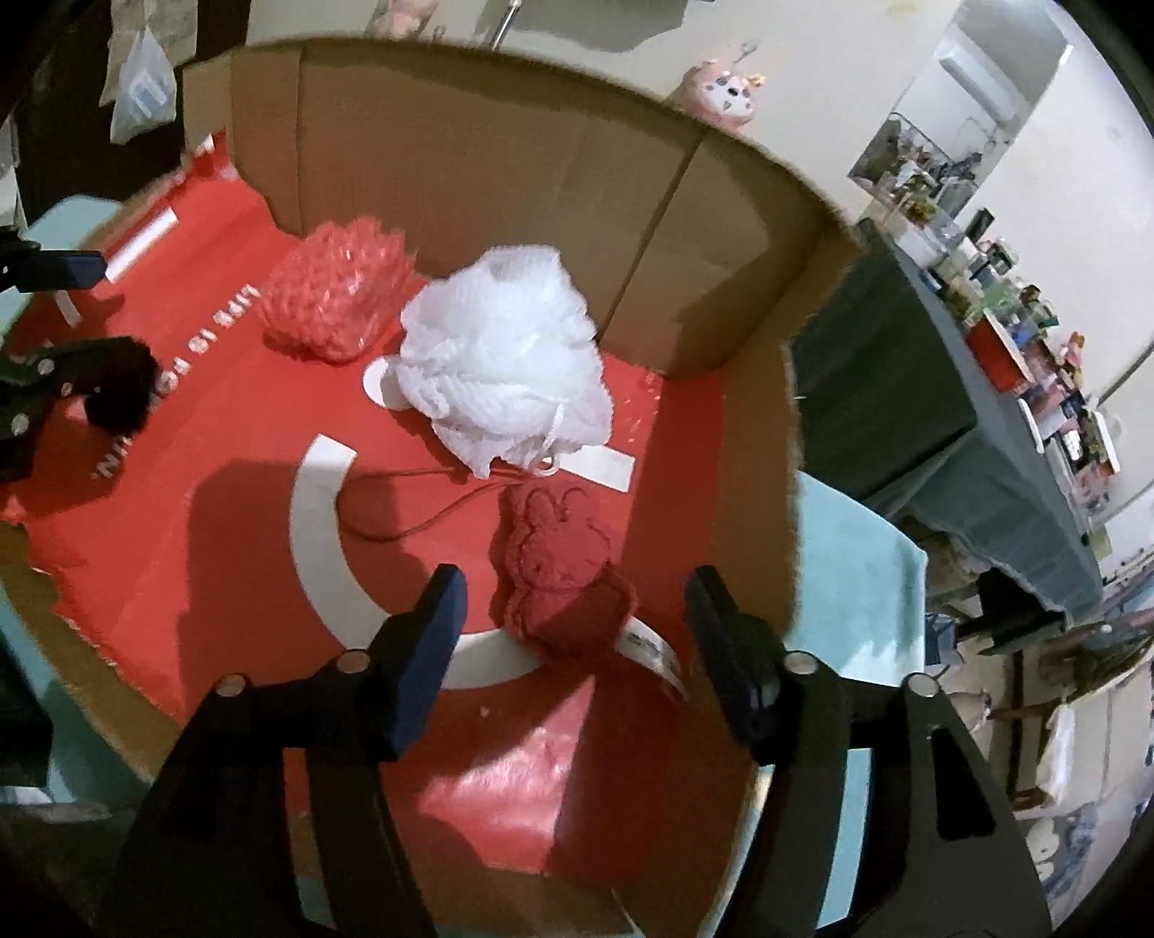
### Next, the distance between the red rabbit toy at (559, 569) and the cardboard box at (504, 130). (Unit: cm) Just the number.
18.5

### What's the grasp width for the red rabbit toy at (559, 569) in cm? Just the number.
3.9

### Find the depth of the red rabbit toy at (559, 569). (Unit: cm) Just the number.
14.4

